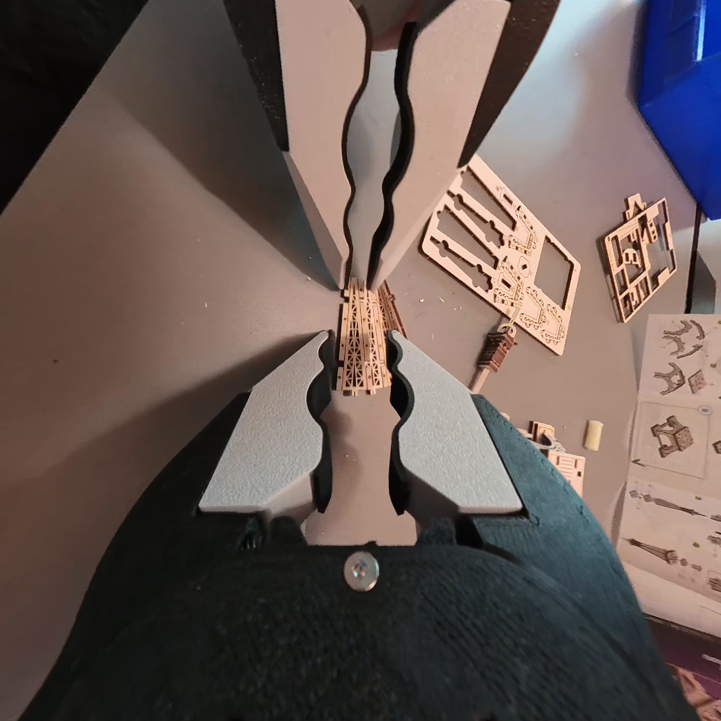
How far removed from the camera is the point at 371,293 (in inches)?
6.54

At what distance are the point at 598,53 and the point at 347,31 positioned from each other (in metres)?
0.40

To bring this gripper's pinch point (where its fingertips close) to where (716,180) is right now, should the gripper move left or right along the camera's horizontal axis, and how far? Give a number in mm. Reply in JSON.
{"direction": "right", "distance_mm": 473}

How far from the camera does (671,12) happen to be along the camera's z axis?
0.33 meters

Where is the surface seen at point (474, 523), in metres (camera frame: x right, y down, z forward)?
(0.023, 0.033, 0.060)

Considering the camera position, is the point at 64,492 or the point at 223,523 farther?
the point at 64,492

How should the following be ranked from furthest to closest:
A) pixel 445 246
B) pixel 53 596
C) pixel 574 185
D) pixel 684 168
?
pixel 684 168 → pixel 574 185 → pixel 445 246 → pixel 53 596

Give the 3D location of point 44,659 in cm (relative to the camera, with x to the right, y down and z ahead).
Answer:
(-10.7, 10.1, 10.2)

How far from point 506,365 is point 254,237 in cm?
18.9

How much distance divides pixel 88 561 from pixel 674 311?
588 millimetres

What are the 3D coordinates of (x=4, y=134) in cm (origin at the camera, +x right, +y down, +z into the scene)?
(-15.2, -9.7, 12.9)

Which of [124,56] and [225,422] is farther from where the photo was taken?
[124,56]

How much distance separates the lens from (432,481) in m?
0.07

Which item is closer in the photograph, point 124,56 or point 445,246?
point 124,56

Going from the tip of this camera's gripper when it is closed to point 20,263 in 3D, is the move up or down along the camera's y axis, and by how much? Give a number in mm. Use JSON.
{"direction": "up", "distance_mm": 18}

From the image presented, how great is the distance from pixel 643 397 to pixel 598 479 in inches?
4.58

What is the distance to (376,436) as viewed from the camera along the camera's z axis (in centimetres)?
16.9

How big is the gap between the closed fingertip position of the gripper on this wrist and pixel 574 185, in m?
0.28

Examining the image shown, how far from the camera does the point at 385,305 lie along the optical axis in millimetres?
171

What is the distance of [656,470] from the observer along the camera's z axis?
0.986 ft

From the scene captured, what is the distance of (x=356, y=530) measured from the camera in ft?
0.53

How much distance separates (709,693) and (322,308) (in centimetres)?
39.8

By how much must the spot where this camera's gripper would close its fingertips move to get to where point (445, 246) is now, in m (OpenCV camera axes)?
(0.056, -0.060, 0.044)

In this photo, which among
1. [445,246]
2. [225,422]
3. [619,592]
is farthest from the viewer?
[445,246]

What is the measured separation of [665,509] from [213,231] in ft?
1.40

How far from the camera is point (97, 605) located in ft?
0.16

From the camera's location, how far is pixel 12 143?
0.428 ft
